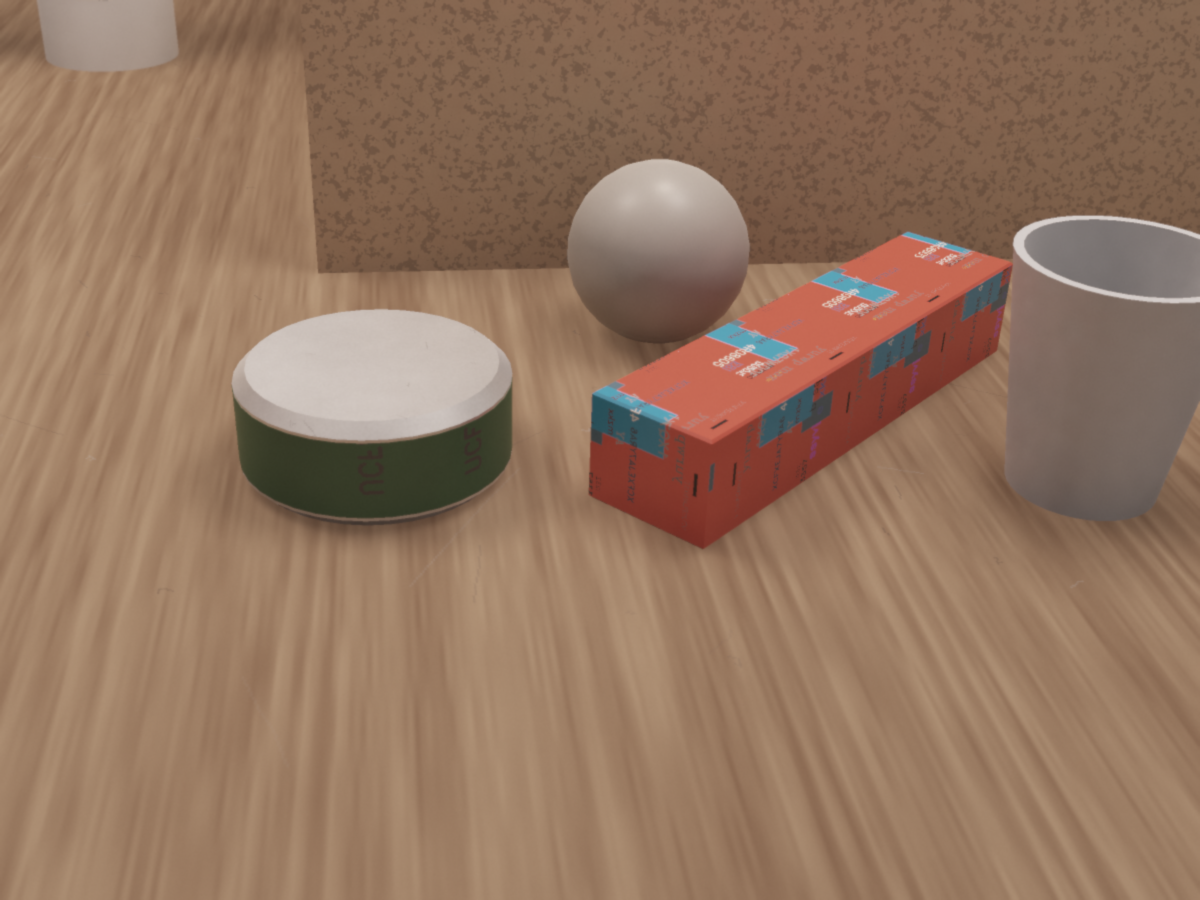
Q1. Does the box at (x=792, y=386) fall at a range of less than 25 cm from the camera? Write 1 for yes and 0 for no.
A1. 0

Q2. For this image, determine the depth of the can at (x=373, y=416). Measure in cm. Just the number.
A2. 41.4

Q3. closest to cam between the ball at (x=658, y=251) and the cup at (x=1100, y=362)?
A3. cup

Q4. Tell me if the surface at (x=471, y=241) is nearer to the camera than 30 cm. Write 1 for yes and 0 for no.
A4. 0

